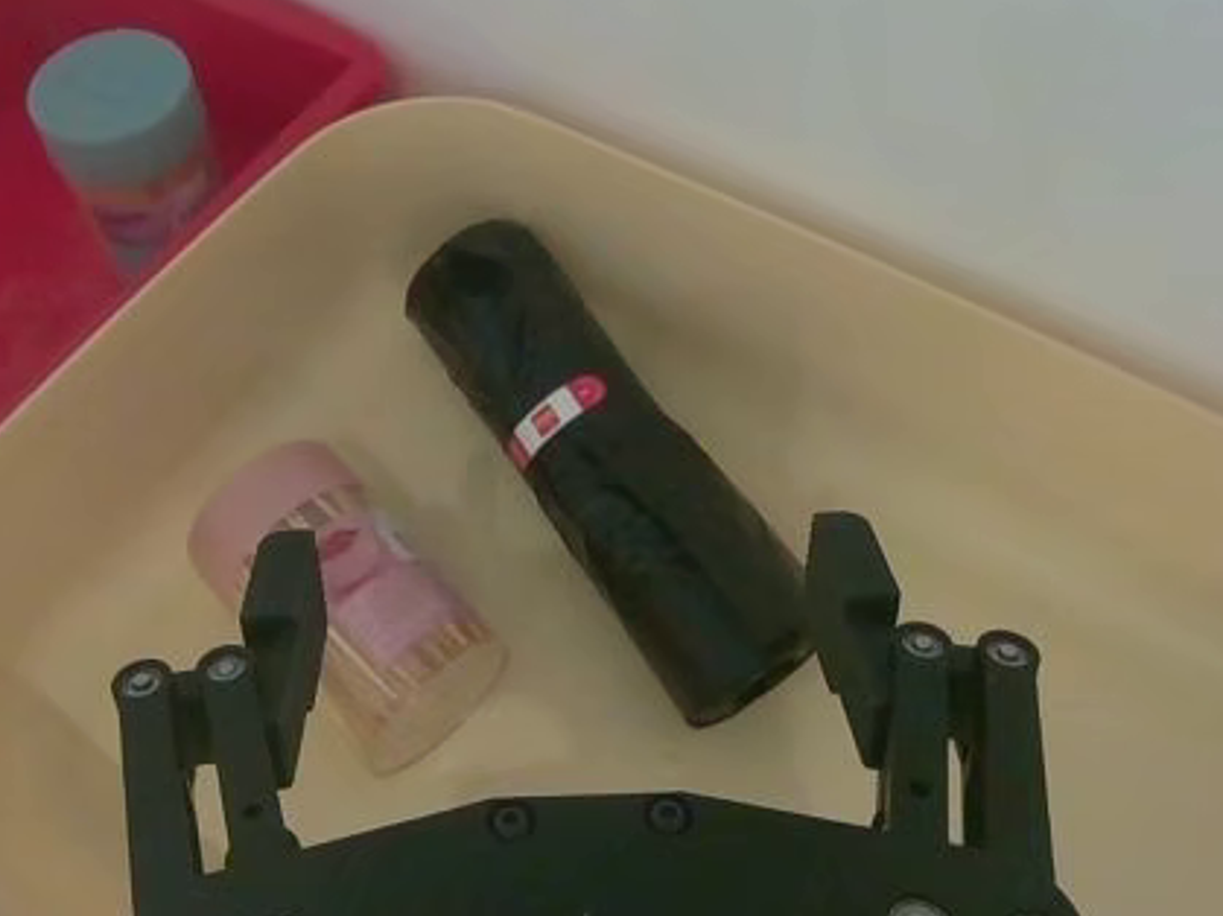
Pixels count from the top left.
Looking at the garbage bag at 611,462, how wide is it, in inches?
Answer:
Best guess: 1.7 inches.
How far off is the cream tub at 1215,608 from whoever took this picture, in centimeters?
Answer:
Maybe 30.2 centimeters.
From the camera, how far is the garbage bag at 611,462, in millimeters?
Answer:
313 millimeters.
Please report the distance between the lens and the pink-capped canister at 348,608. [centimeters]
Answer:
The depth is 29.5 centimeters.
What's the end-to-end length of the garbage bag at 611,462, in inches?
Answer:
6.3 inches, roughly.
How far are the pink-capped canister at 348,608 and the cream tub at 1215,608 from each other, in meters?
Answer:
That's roughly 0.229 meters.
